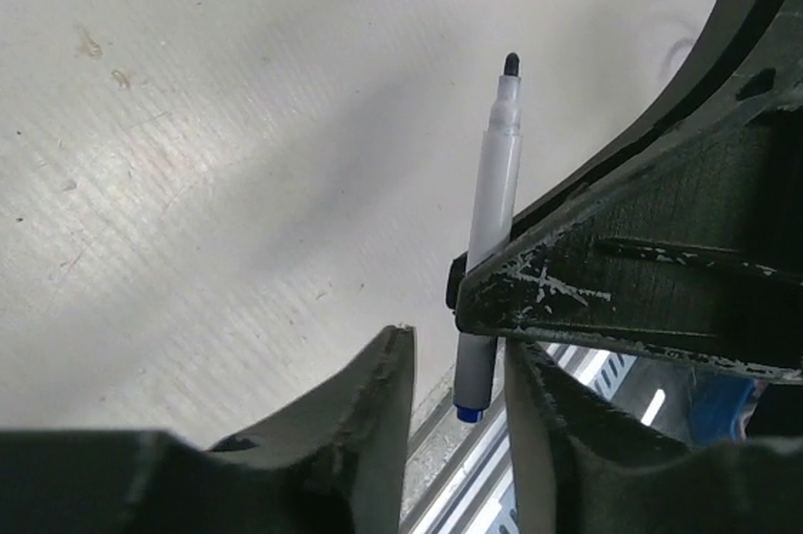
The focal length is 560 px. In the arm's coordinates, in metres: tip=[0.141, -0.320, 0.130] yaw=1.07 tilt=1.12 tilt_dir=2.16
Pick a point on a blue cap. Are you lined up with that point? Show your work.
Blue cap: at (467, 414)
Going straight down, the gripper lands at: (458, 337)
Gap right in the picture ≈ -0.007 m
Gap up in the picture ≈ -0.017 m
Picture right, in the arm's axes = (cos(yaw), sin(yaw)) = (cos(1.07), sin(1.07)) = (0.480, 0.877)
Picture up, in the arm's axes = (-sin(yaw), cos(yaw)) = (-0.877, 0.480)
Move = gap right × picture right + gap up × picture up = -0.007 × (0.480, 0.877) + (-0.017) × (-0.877, 0.480) = (0.012, -0.014) m
Target = tip + move = (0.141, -0.320) + (0.012, -0.014) = (0.153, -0.334) m
Length of the move = √(0.012² + (-0.014)²) = 0.018 m
Lined up (within 0.02 m)? 0.018 < 0.02, so yes
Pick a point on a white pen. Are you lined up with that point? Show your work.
White pen: at (500, 157)
Going straight down, the gripper lands at: (458, 337)
Gap right in the picture ≈ -0.012 m (as if seen from straight overhead; perspective puts the point's pixel right of the landing spot)
Gap up in the picture ≈ 0.043 m
Picture right, in the arm's axes = (cos(yaw), sin(yaw)) = (cos(1.07), sin(1.07)) = (0.480, 0.877)
Picture up, in the arm's axes = (-sin(yaw), cos(yaw)) = (-0.877, 0.480)
Move = gap right × picture right + gap up × picture up = -0.012 × (0.480, 0.877) + 0.043 × (-0.877, 0.480) = (-0.043, 0.010) m
Target = tip + move = (0.141, -0.320) + (-0.043, 0.010) = (0.098, -0.310) m
Length of the move = √((-0.043)² + 0.010²) = 0.044 m
Lined up (within 0.02 m)? 0.044 ≥ 0.02, so no
